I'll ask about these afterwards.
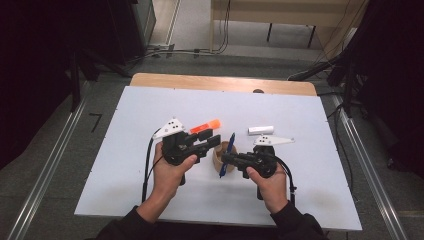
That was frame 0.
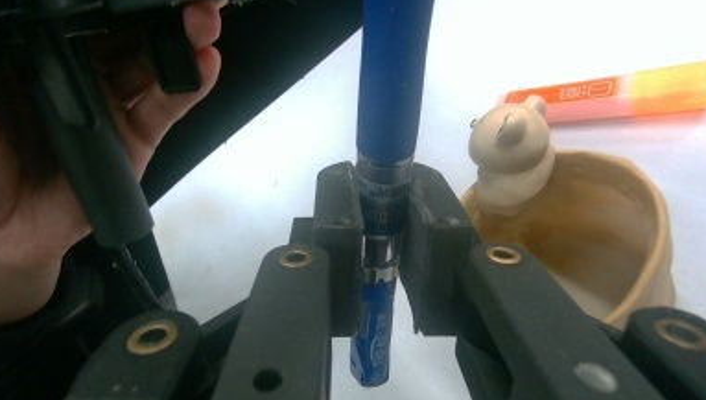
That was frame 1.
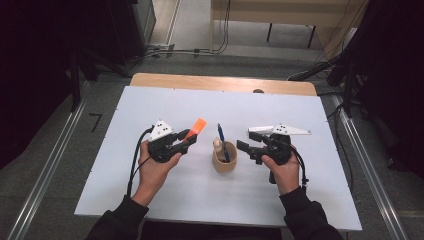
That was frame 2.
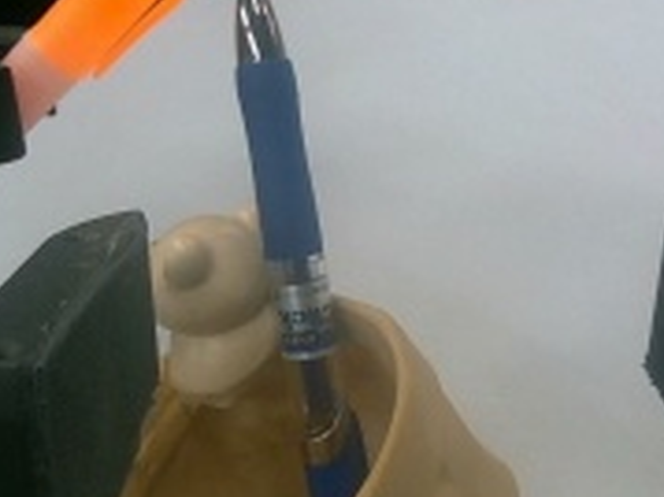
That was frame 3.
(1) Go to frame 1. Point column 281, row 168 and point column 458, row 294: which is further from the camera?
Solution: point column 281, row 168
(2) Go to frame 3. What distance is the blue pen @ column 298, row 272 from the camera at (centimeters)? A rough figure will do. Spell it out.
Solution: sixteen centimetres
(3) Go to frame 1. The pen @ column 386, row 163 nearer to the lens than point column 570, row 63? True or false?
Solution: true
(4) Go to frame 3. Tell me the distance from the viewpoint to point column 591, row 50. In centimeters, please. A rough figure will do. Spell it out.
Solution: thirty-three centimetres
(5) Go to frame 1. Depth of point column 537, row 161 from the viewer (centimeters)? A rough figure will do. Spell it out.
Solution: fourteen centimetres
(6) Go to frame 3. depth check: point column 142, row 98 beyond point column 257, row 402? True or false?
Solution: true
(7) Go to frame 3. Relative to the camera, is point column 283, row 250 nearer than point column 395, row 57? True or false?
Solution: true
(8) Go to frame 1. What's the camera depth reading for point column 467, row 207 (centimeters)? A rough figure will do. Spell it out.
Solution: fifteen centimetres
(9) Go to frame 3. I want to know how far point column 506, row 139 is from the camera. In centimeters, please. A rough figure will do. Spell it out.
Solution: thirty-one centimetres
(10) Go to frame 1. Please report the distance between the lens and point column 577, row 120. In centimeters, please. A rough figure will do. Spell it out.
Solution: twenty-five centimetres
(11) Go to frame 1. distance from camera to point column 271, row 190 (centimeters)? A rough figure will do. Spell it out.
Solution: thirty-six centimetres
